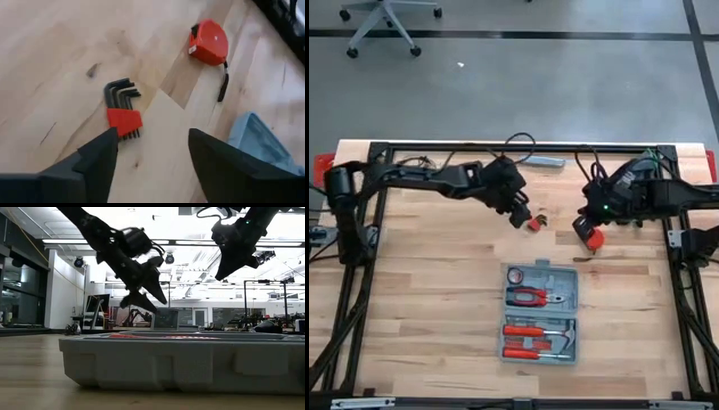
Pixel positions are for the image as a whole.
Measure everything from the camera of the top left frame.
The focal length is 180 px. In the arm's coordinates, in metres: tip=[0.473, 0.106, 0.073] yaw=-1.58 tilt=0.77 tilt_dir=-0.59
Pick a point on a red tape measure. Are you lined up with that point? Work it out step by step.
Red tape measure: at (209, 42)
Spot straight below the gripper: (108, 142)
Gap right in the image: about 0.130 m
Gap up in the image: about 0.136 m
Image right, in the arm's axes = (cos(yaw), sin(yaw)) = (cos(-1.58), sin(-1.58)) = (-0.009, -1.000)
Image up, in the arm's axes = (-sin(yaw), cos(yaw)) = (1.000, -0.009)
Move = gap right * image right + gap up * image up = 0.130 * (-0.009, -1.000) + 0.136 * (1.000, -0.009) = (0.135, -0.131) m
Target = tip + move = (0.473, 0.106) + (0.135, -0.131) = (0.608, -0.025) m
Length of the move = sqrt(0.135^2 + (-0.131)^2) = 0.188 m
Lined up (within 0.02 m)? 0.188 >= 0.02, so no
